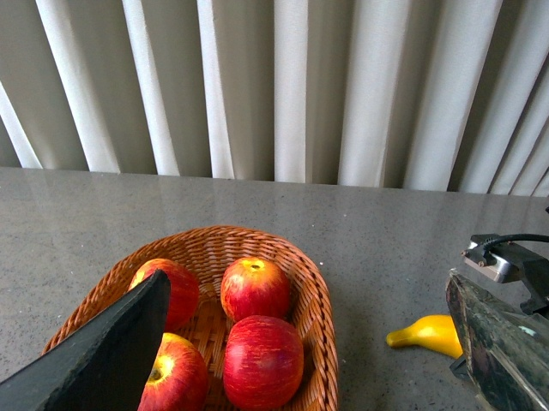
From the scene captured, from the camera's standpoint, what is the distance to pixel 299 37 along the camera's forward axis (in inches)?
21.39

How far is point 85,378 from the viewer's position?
0.207 ft

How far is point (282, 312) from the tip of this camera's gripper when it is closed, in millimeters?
258

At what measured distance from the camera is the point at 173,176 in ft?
2.42

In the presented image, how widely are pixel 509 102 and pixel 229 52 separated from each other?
1.560ft

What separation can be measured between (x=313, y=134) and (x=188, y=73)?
10.20 inches

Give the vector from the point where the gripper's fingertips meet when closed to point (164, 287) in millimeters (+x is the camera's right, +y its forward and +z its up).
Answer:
(-40, -6, 0)

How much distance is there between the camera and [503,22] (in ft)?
1.74

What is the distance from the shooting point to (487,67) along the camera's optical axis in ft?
1.85

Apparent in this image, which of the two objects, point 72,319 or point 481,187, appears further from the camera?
point 481,187

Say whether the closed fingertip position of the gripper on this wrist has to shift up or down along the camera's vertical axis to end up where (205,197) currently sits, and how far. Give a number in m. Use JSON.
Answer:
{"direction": "up", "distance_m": 0.047}

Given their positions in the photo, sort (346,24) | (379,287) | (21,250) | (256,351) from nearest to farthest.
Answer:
(256,351) < (379,287) < (21,250) < (346,24)

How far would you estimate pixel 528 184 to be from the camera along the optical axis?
64.7 cm

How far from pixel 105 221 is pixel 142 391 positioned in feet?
1.85

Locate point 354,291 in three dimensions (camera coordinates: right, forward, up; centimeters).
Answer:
(10.3, 43.9, -10.4)

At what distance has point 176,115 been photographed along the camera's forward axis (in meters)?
0.66

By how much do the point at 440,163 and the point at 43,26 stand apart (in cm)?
77.1

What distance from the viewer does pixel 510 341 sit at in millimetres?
74

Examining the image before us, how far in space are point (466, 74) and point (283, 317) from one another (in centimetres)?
48.5

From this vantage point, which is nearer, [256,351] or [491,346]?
[491,346]

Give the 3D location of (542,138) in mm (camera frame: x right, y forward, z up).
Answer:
(469, 592, 127)

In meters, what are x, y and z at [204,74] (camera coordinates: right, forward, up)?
(-0.120, 0.588, 0.235)

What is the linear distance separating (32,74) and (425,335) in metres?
0.79

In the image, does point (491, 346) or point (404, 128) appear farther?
point (404, 128)

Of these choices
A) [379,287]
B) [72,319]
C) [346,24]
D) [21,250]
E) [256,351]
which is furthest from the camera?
[346,24]

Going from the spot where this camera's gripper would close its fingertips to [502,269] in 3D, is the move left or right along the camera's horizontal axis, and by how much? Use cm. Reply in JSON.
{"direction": "right", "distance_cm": 17.8}

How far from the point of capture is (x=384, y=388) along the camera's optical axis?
0.33 m
